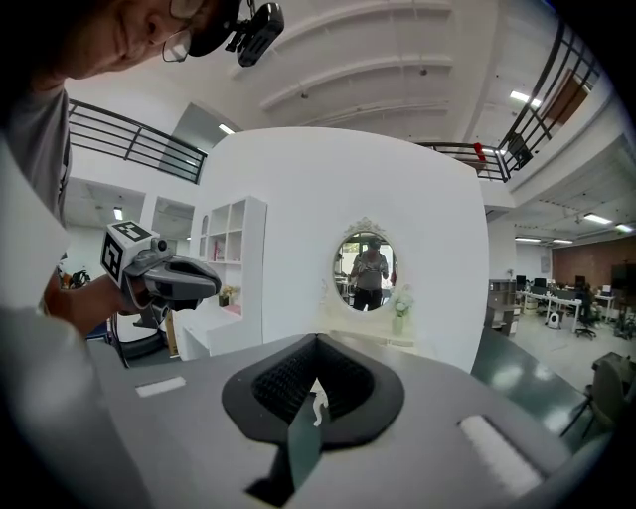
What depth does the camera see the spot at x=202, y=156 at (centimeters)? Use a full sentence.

From where the picture was taken, the spot at x=202, y=156 is about 247.5 centimeters away.

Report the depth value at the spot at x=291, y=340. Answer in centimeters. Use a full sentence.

In camera coordinates, the spot at x=291, y=340 has a depth of 9.9 centimeters.

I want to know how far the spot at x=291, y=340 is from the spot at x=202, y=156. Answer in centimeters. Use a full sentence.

The estimated distance from the spot at x=202, y=156 to the spot at x=291, y=340 is 417.1 centimeters.

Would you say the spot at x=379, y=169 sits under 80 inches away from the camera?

Yes.

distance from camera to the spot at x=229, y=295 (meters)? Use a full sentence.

Along the camera's viewing axis, the spot at x=229, y=295 is 1.533 meters out.

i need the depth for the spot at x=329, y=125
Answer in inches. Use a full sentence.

The spot at x=329, y=125 appears at a camera distance of 157.2 inches.

